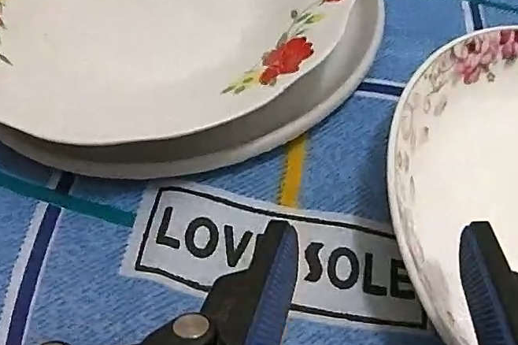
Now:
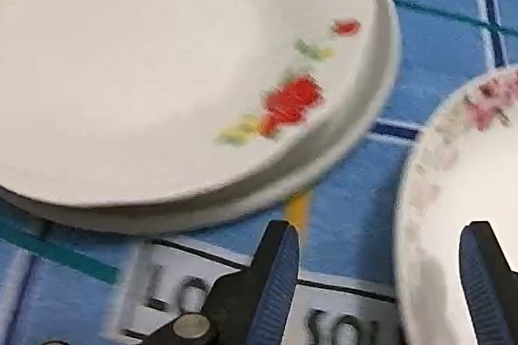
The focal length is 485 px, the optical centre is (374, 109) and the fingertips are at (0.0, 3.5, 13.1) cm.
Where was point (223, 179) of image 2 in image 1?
[228, 119]
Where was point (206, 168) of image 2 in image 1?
[212, 113]
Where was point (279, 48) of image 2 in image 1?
[274, 15]
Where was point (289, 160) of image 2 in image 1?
[287, 106]
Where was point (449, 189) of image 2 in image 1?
[440, 133]
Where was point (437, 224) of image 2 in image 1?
[424, 164]
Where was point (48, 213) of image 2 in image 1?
[67, 165]
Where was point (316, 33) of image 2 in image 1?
[307, 2]
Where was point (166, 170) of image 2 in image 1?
[176, 116]
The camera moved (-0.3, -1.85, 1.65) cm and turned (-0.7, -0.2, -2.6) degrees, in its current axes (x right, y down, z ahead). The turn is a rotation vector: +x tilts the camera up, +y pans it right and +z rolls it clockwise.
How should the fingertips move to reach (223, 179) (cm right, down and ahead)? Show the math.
Match in image 1: (228, 119)
Lens distortion: small
Corrected for the turn = (228, 119) rotated by (0.7, 0.2, 2.6) degrees = (230, 106)
Parallax in y = 106 - 179 = -73 px
Pixels from centre = 106 - 109 = -3 px
Depth = (focal length · move down - pixels from centre · move ahead) / parallax = (485 · (-1.85) - (-3) · 1.65) / (-73) = (-897.25 - (-4.95)) / (-73) = -892.3 / (-73) = 12.2 cm
Right of the camera = (x - centre x) · depth / focal length = (223 - 374) · 12.2 / 485 = -3.8 cm
Down from the camera = (y - centre y) · depth / focal length = (179 - 109) · 12.2 / 485 = 1.8 cm
Offset = (right, down, depth) - fingertips = (-3.8, 1.8, 12.2) - (0.0, 3.5, 13.1) = (-3.8, -1.7, -0.9) cm
Between the fingers? maybe
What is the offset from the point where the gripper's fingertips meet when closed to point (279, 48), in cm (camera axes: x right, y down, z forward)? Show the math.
Match in image 1: (274, 15)
Lens distortion: small
Corrected for the turn = (274, 15) rotated by (0.7, 0.2, 2.6) degrees = (280, 4)
Parallax in y = 4 - 48 = -44 px
Pixels from centre = 4 - 109 = -105 px
Depth = (focal length · move down - pixels from centre · move ahead) / parallax = (485 · (-1.85) - (-105) · 1.65) / (-44) = (-897.25 - (-173.25)) / (-44) = -724 / (-44) = 16.5 cm
Right of the camera = (x - centre x) · depth / focal length = (279 - 374) · 16.5 / 485 = -3.2 cm
Down from the camera = (y - centre y) · depth / focal length = (48 - 109) · 16.5 / 485 = -2.1 cm
Offset = (right, down, depth) - fingertips = (-3.2, -2.1, 16.5) - (0.0, 3.5, 13.1) = (-3.2, -5.6, 3.4) cm
Between the fingers? no
